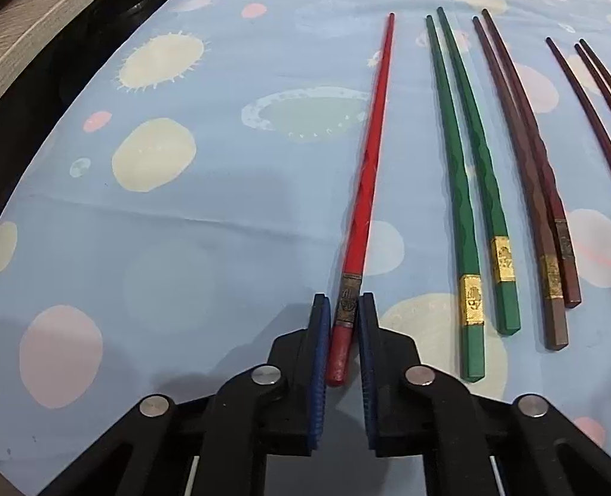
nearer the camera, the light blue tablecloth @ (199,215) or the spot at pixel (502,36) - The light blue tablecloth @ (199,215)
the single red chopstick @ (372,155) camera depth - 15.9 centimeters
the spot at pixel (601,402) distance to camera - 10.0 centimeters
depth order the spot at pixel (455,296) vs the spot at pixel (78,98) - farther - The spot at pixel (78,98)
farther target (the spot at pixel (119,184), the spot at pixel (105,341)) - The spot at pixel (119,184)
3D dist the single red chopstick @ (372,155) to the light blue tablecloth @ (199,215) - 8.1 centimeters
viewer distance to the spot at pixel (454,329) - 12.3 centimeters
